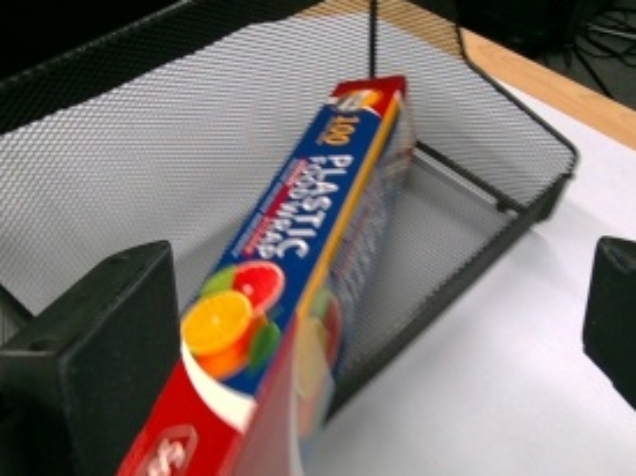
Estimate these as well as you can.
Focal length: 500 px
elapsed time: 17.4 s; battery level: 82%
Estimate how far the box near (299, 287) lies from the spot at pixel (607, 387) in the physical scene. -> Approx. 19.8cm
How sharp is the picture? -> Somewhat soft and blurry
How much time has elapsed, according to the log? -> 17.4 s
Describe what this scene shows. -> A long, colourful box of plastic food wrap with pictures of fruit on it leans in a black mesh container. The container sits on a white surface, with a strip of light wood and some dark cables behind it. Dark gripper fingers show at the left and right edges.
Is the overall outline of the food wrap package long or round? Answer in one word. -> Long
